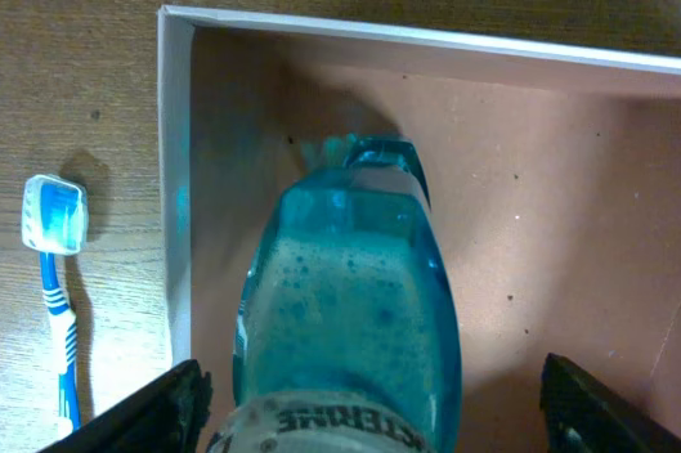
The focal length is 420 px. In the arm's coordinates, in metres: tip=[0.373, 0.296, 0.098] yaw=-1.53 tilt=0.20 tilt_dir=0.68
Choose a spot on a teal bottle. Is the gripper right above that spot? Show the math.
Teal bottle: pixel (349, 328)
Going straight down, the gripper lands at: (386, 245)
Offset right in the image ≈ 0.001 m
Offset up in the image ≈ 0.021 m (as if seen from straight overhead; perspective puts the point's pixel below the landing spot)
Image right, in the arm's axes = (cos(yaw), sin(yaw)) = (cos(-1.53), sin(-1.53)) = (0.041, -0.999)
Image up, in the arm's axes = (-sin(yaw), cos(yaw)) = (0.999, 0.041)
Move = offset right × image right + offset up × image up = 0.001 × (0.041, -0.999) + 0.021 × (0.999, 0.041) = (0.021, 0.000) m
Target = tip + move = (0.373, 0.296) + (0.021, 0.000) = (0.394, 0.296) m
Distance to move = √(0.021² + 0.000²) = 0.021 m
Lined up (within 0.02 m)? 0.021 ≥ 0.02, so no
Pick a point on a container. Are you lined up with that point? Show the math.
Container: pixel (595, 149)
Going straight down, the gripper lands at: (386, 245)
Offset right in the image ≈ 0.087 m
Offset up in the image ≈ 0.045 m
Image right, in the arm's axes = (cos(yaw), sin(yaw)) = (cos(-1.53), sin(-1.53)) = (0.041, -0.999)
Image up, in the arm's axes = (-sin(yaw), cos(yaw)) = (0.999, 0.041)
Move = offset right × image right + offset up × image up = 0.087 × (0.041, -0.999) + 0.045 × (0.999, 0.041) = (0.049, -0.085) m
Target = tip + move = (0.373, 0.296) + (0.049, -0.085) = (0.422, 0.211) m
Distance to move = √(0.049² + (-0.085)²) = 0.098 m
Lined up (within 0.02 m)? 0.098 ≥ 0.02, so no
